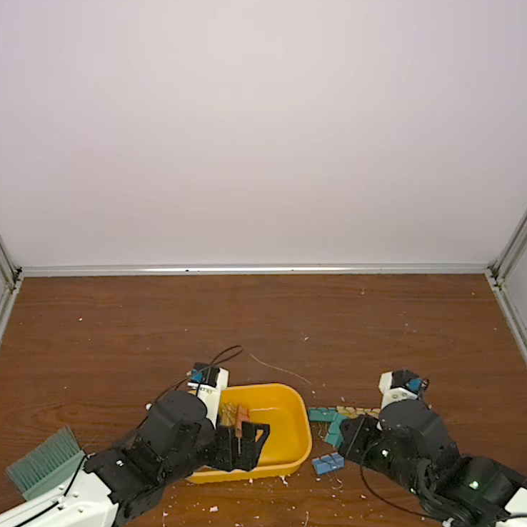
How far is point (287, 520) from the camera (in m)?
0.86
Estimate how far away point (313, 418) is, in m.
0.96
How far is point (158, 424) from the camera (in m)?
0.61
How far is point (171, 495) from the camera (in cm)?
89.5
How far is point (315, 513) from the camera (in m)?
0.87
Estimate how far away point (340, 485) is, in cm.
89.9
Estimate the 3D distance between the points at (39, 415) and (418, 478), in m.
0.71
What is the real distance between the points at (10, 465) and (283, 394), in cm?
50.4
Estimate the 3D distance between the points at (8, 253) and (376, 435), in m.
0.96
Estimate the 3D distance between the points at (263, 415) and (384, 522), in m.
0.28
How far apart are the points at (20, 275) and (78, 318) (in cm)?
24.0
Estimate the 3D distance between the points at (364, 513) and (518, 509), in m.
0.38
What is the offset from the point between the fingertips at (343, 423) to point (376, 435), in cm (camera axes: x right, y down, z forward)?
2.2, -0.4, -10.5
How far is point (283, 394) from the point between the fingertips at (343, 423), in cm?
15.3
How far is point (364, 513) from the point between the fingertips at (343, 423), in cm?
18.1
